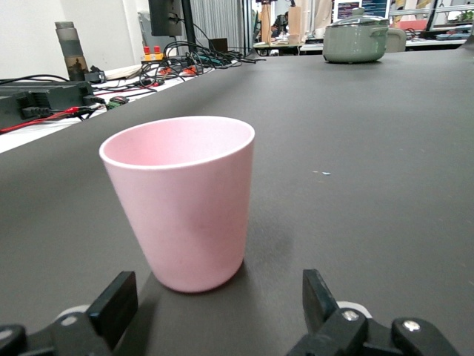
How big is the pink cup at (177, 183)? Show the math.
Physical size: about 9.9 cm
Edge pixels: (177, 118), (177, 289)
Size in the image = 289 - 118 = 171 px
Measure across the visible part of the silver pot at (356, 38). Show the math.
Physical size: about 23.0 cm
Edge pixels: (324, 35), (386, 35)
Size in the image = 386 - 324 = 62 px
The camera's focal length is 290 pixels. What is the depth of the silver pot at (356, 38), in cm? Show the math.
Distance = focal length * physical size / size in the image = 290 * 23.0 / 62 = 107.6 cm
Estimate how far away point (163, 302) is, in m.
0.15
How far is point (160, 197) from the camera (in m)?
0.12
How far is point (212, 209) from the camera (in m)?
0.13
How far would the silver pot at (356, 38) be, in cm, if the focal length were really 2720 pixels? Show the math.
Distance = focal length * physical size / size in the image = 2720 * 23.0 / 62 = 1009.0 cm
